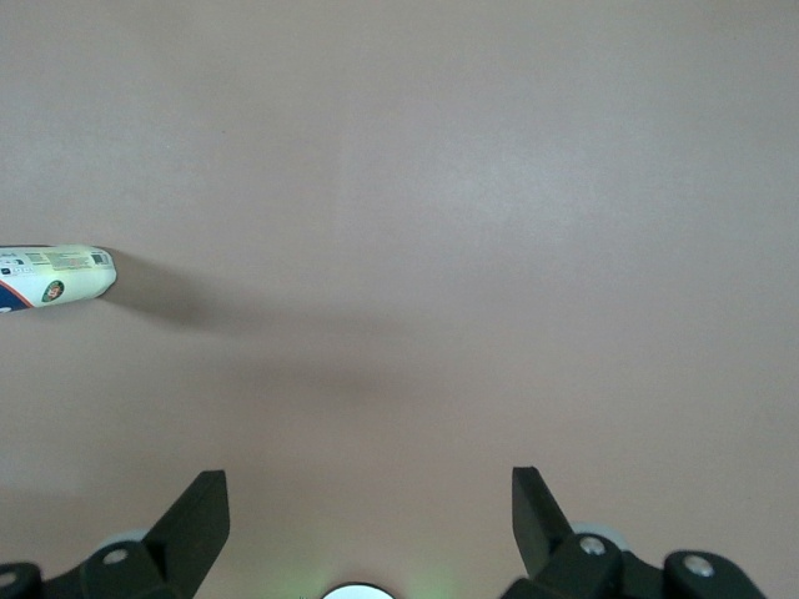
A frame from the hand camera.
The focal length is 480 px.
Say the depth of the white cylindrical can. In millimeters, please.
550
